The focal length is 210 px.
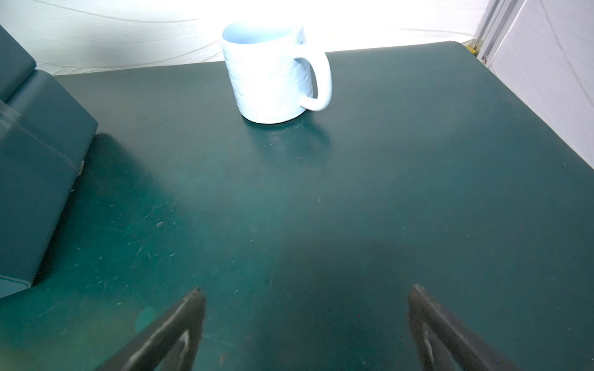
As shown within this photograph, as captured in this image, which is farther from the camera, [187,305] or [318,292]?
[318,292]

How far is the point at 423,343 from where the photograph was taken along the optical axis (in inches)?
3.37

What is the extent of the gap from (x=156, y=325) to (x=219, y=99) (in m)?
0.30

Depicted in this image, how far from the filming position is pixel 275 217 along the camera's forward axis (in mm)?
194

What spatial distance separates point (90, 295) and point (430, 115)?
382mm

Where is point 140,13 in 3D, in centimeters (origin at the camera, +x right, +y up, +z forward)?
(-28.3, 27.8, 36.7)

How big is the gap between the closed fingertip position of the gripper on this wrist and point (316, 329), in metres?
0.07

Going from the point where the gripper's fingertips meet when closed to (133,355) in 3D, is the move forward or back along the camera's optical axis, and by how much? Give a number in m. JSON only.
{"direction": "back", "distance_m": 0.035}

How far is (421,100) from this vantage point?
285 mm

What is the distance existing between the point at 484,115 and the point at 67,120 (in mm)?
499

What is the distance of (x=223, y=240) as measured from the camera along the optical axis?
0.602 feet

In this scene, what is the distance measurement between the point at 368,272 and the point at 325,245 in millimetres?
38

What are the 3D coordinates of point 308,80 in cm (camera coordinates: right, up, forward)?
(1.0, 11.4, 24.9)

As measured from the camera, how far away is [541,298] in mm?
147

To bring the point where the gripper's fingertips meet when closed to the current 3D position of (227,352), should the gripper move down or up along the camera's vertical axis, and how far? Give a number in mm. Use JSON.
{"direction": "down", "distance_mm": 55}

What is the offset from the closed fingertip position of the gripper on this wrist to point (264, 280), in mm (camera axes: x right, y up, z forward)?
(-29, -21, 67)

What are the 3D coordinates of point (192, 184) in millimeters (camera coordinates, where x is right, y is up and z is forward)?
(-116, -2, 223)

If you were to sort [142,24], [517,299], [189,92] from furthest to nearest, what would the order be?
1. [142,24]
2. [189,92]
3. [517,299]

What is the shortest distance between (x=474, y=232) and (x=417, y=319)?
0.13 meters

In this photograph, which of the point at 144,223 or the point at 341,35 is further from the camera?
the point at 341,35

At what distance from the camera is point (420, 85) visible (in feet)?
1.01

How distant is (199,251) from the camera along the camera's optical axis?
0.18 meters

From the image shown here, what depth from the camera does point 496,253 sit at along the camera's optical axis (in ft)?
0.54

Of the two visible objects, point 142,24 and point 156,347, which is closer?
point 156,347

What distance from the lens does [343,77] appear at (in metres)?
0.33

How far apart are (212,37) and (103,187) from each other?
0.30 m

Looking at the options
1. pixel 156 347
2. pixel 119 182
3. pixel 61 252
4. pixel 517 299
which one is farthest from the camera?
pixel 119 182
